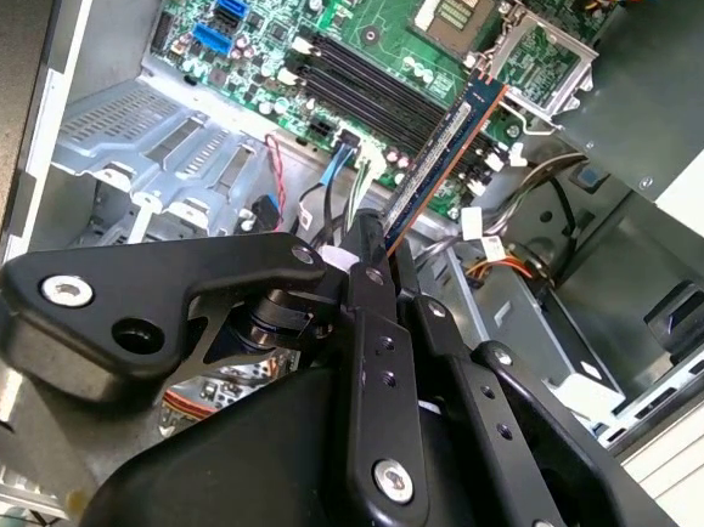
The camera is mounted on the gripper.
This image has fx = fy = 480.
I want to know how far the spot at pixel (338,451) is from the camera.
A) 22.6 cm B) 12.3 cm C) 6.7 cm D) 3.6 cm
C
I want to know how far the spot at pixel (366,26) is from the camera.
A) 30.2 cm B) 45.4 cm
A
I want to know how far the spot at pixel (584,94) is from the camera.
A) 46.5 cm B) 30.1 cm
B
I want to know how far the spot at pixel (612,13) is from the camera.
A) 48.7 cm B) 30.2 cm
B
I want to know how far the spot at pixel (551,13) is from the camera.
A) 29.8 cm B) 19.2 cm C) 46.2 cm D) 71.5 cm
A
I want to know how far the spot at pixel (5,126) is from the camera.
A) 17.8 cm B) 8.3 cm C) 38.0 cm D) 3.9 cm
A
